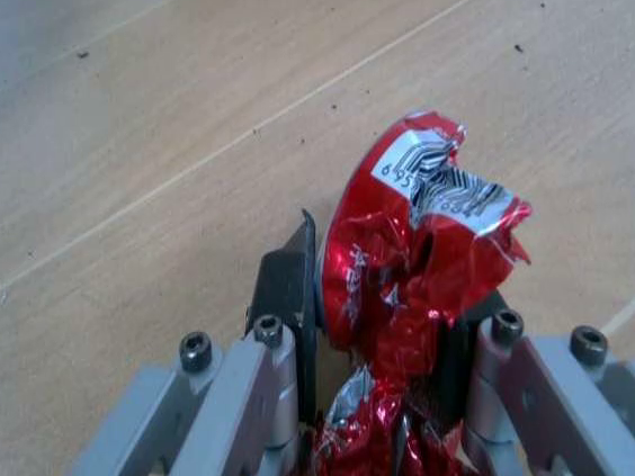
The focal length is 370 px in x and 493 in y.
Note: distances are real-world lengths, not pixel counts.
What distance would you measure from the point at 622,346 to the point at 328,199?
10.9 centimetres

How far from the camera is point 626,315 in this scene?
115mm

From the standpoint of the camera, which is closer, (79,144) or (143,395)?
(143,395)

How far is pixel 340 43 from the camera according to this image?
0.21 meters

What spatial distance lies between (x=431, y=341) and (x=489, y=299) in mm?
17

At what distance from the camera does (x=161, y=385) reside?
2.96 inches

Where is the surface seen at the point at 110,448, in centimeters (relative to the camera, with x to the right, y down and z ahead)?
(-3.6, 2.8, 6.4)

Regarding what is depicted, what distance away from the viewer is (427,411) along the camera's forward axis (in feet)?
0.31

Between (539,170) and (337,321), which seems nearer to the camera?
(337,321)

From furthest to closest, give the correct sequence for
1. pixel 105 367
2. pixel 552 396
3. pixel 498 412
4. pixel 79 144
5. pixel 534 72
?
pixel 79 144 → pixel 534 72 → pixel 105 367 → pixel 498 412 → pixel 552 396

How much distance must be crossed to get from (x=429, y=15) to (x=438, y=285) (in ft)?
0.52

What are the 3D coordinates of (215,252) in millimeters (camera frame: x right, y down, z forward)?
(-43, 5, 155)

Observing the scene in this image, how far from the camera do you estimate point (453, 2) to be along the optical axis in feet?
0.68

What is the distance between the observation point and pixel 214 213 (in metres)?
0.17

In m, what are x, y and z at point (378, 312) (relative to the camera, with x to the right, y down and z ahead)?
(0.017, 0.015, 0.100)

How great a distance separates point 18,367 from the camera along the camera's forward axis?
14.7 centimetres

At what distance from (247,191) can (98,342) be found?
3.00 inches

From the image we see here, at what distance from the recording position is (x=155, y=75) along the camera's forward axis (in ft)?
0.74

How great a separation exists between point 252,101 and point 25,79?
17.5 cm

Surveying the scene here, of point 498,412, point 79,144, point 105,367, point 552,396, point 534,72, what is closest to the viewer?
point 552,396

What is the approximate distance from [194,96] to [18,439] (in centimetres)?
14.4

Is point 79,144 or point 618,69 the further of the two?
point 79,144

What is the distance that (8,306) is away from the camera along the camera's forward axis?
0.16 meters
